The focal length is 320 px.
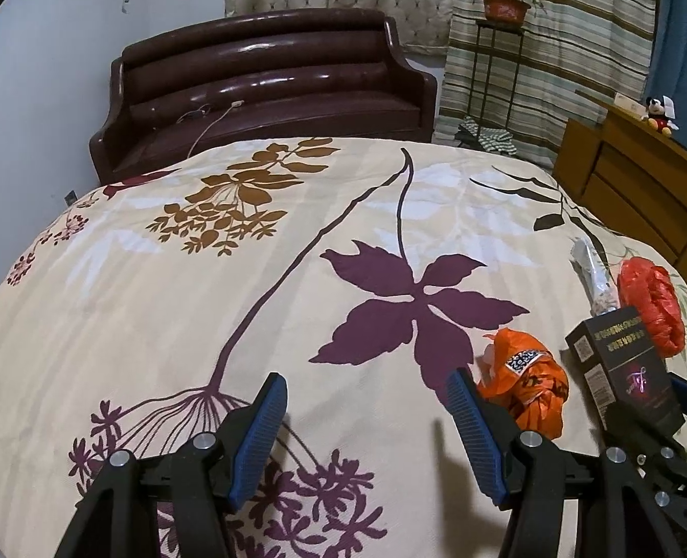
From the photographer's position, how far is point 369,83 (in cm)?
173.7

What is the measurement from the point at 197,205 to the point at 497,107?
2086mm

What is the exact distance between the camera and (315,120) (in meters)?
1.410

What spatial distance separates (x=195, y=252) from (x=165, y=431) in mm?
138

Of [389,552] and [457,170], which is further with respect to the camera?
[457,170]

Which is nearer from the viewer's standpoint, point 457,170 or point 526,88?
point 457,170

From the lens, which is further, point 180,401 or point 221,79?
point 221,79

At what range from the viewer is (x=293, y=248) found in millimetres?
217

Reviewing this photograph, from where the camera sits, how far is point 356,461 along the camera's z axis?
116 millimetres

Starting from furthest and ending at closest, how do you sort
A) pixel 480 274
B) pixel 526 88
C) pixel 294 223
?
pixel 526 88, pixel 294 223, pixel 480 274

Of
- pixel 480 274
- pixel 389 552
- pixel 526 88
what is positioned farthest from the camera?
pixel 526 88

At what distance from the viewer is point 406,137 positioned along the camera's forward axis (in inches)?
64.42

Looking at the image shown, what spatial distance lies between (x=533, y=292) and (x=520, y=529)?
6.96 inches

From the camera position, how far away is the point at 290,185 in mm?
287

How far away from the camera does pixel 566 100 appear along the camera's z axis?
1405mm

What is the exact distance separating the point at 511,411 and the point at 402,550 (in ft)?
0.241

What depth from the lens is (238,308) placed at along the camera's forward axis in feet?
0.583

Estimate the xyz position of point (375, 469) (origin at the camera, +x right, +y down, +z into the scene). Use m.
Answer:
(0.012, 0.079, 0.113)

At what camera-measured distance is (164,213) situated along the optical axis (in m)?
0.265

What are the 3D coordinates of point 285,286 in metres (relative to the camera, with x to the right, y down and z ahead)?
(-0.036, 0.004, 0.191)

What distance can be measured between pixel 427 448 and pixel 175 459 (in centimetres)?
10.2

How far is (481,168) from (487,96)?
1836 millimetres

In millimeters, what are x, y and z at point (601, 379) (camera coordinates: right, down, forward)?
(131, 50, 114)
